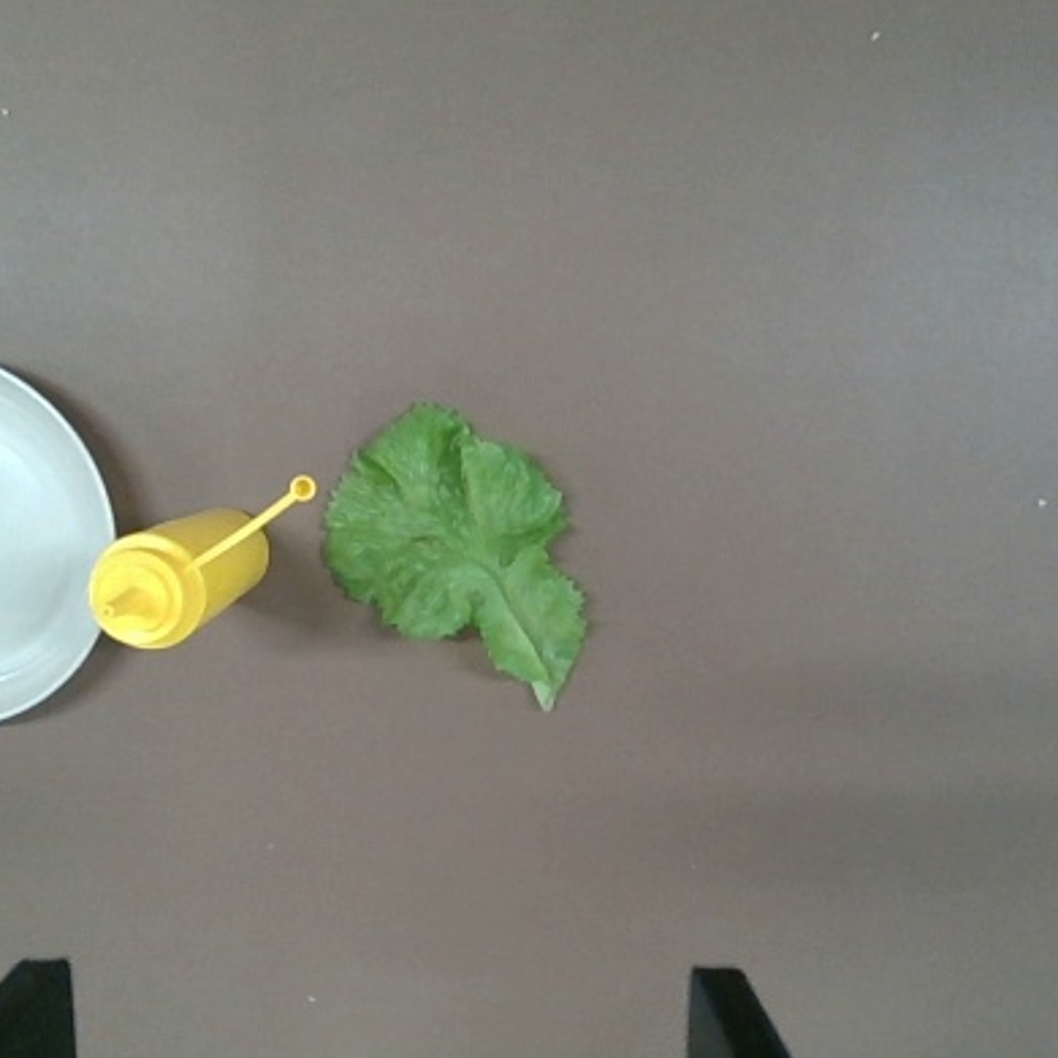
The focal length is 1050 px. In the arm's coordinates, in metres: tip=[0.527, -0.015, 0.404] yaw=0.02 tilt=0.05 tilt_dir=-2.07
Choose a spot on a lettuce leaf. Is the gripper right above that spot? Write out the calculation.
Lettuce leaf: pixel (443, 516)
Where the gripper would land: (448, 610)
Error right in the image ~ -0.002 m
Error up in the image ~ 0.047 m
Image right, in the arm's axes = (cos(yaw), sin(yaw)) = (cos(0.02), sin(0.02)) = (1.000, 0.020)
Image up, in the arm's axes = (-sin(yaw), cos(yaw)) = (-0.020, 1.000)
Move = error right * image right + error up * image up = -0.002 * (1.000, 0.020) + 0.047 * (-0.020, 1.000) = (-0.003, 0.047) m
Target = tip + move = (0.527, -0.015) + (-0.003, 0.047) = (0.524, 0.032) m
Length of the move = sqrt((-0.003)**2 + 0.047**2) = 0.047 m
Lined up (within 0.02 m)? 0.047 >= 0.02, so no
